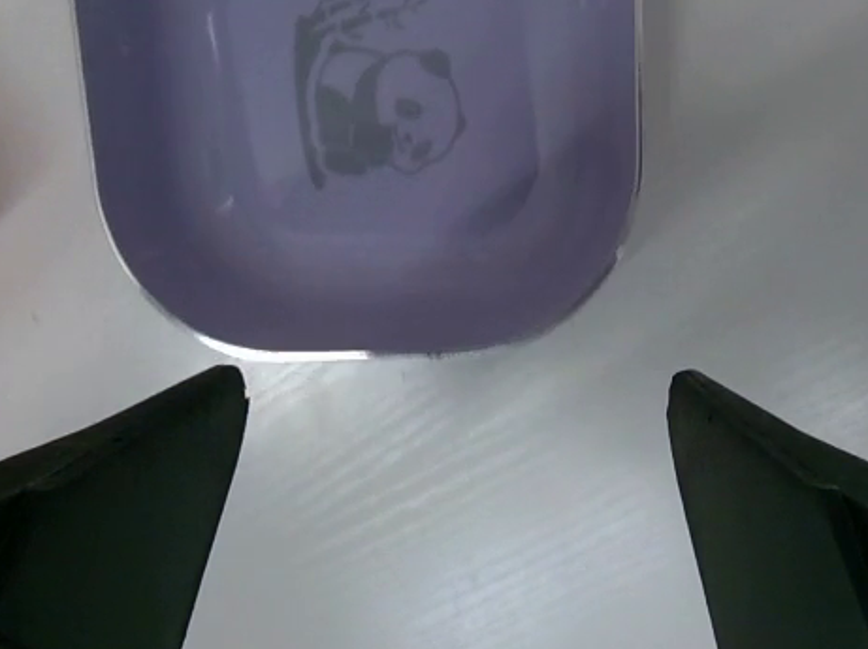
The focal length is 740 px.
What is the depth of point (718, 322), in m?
0.21
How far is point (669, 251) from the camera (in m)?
0.21
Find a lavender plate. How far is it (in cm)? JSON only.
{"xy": [358, 53], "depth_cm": 21.1}
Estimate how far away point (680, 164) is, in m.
0.20
